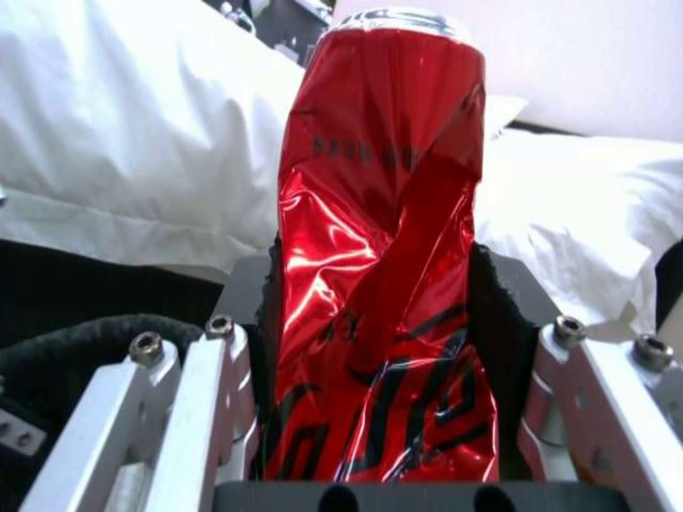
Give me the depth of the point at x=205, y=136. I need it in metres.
approximately 0.345 m

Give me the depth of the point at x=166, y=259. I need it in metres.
approximately 0.387 m

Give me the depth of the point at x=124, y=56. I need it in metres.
approximately 0.291 m

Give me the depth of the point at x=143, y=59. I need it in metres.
approximately 0.296 m

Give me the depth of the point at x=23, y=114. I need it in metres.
approximately 0.281 m

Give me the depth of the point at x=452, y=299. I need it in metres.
approximately 0.116 m

